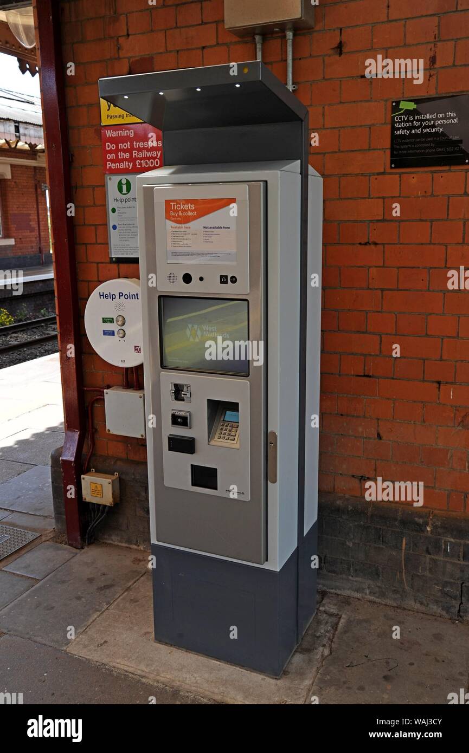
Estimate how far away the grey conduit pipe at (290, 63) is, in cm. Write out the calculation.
Endpoints: (289, 28), (289, 90)
Actual size ≈ 33.5 cm
Size in pixels = 90 - 28 = 62 px
Focal length ≈ 630 px
Distance = focal length × actual size / size in pixels = 630 × 33.5 / 62 = 340.4 cm
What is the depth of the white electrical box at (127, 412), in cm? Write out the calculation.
Endpoints: (124, 388), (124, 437)
Actual size ≈ 32.0 cm
Size in pixels = 437 - 388 = 49 px
Distance = focal length × actual size / size in pixels = 630 × 32.0 / 49 = 411.4 cm
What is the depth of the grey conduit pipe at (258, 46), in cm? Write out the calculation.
Endpoints: (258, 33), (258, 61)
Actual size ≈ 15.1 cm
Size in pixels = 61 - 33 = 28 px
Distance = focal length × actual size / size in pixels = 630 × 15.1 / 28 = 339.8 cm
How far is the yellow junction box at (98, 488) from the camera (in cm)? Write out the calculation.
Endpoints: (81, 488), (120, 488)
Actual size ≈ 26.5 cm
Size in pixels = 120 - 81 = 39 px
Distance = focal length × actual size / size in pixels = 630 × 26.5 / 39 = 428.1 cm
